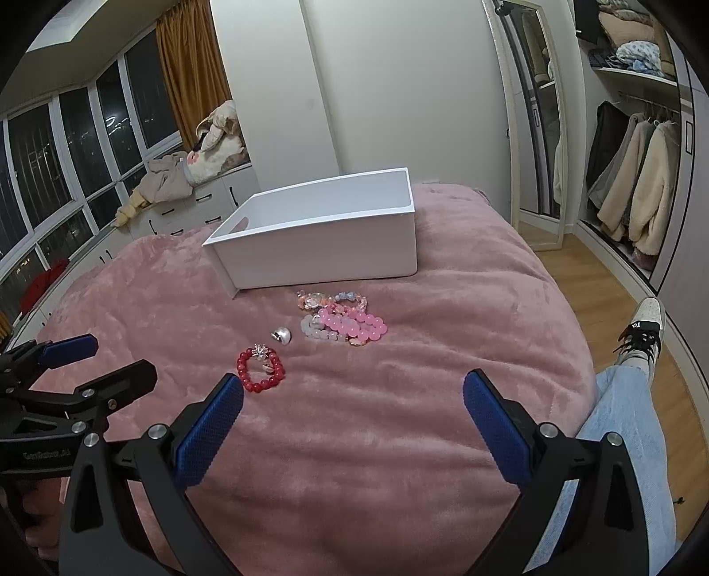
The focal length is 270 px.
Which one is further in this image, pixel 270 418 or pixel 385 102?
pixel 385 102

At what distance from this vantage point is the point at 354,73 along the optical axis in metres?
0.903

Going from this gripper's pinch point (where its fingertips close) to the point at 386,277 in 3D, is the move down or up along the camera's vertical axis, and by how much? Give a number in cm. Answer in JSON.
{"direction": "up", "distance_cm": 6.0}

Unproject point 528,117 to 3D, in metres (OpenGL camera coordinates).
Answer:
(1.244, 1.266, -1.332)

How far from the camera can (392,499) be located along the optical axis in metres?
0.158

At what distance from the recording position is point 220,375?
28.8cm

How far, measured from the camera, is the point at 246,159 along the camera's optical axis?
4.481ft

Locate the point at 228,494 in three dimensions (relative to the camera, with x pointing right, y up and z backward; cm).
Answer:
(-11.0, -17.4, -17.1)

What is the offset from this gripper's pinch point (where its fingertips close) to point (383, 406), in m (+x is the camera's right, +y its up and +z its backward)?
(0.024, -0.059, -0.090)

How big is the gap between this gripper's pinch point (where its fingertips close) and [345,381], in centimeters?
12.8

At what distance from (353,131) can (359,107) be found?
126 mm

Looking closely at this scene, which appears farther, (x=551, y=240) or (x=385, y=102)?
(x=551, y=240)

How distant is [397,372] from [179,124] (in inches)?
94.69

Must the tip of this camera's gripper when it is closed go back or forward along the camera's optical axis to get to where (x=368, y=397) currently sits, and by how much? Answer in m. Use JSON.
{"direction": "forward", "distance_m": 0.101}

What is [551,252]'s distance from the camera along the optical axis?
1.215 m

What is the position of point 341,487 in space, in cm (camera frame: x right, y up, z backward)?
(-0.9, -14.7, -17.2)

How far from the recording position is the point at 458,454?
0.174 meters

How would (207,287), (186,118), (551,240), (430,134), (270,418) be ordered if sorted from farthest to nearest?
1. (186,118)
2. (551,240)
3. (430,134)
4. (207,287)
5. (270,418)

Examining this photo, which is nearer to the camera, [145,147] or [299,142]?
[299,142]

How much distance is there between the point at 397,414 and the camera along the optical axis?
0.211m

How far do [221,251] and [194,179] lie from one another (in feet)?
4.777

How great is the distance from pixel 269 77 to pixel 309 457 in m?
1.245

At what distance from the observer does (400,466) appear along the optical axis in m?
0.178

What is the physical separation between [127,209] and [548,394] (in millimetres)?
2413

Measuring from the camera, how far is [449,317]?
0.272 metres

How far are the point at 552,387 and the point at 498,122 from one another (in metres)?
1.331

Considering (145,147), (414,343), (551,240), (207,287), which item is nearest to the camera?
(414,343)
